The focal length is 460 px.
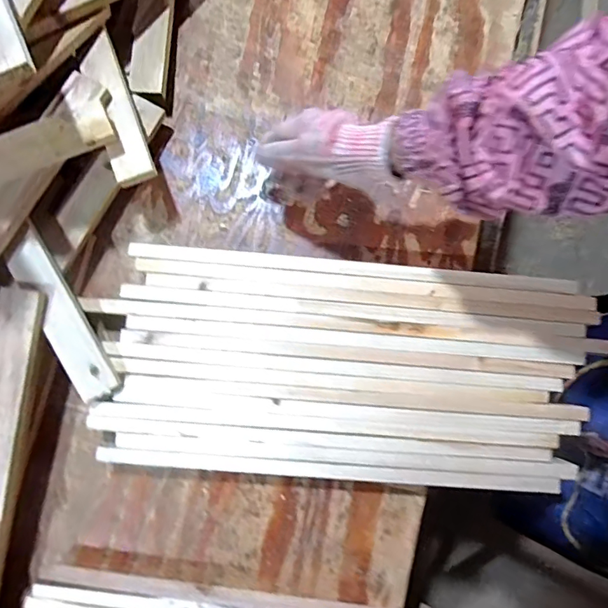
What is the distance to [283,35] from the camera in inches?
23.33

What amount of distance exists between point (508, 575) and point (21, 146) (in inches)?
51.84

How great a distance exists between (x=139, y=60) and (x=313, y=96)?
21.1cm

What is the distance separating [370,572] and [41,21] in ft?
2.22

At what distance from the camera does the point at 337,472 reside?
485 mm

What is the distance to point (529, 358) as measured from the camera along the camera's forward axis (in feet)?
1.62

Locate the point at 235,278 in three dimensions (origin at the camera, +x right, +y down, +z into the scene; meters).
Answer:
(-0.076, -0.028, 0.516)

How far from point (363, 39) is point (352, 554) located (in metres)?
0.62

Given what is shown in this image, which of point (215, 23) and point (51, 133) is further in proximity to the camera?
point (215, 23)

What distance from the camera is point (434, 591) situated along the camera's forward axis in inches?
42.99

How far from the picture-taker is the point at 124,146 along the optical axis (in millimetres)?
499

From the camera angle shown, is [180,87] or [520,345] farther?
[180,87]

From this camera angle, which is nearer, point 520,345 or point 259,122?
point 520,345

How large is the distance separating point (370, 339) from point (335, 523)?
21.0 centimetres

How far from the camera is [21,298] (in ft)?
1.58

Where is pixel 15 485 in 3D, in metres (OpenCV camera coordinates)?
(-0.303, 0.191, 0.489)

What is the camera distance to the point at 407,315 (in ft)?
1.66

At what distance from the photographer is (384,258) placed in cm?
55.5

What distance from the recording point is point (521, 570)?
112.7 cm

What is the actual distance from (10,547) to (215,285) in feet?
1.16

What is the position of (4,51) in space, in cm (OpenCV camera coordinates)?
(-24.3, -20.5, 38.4)
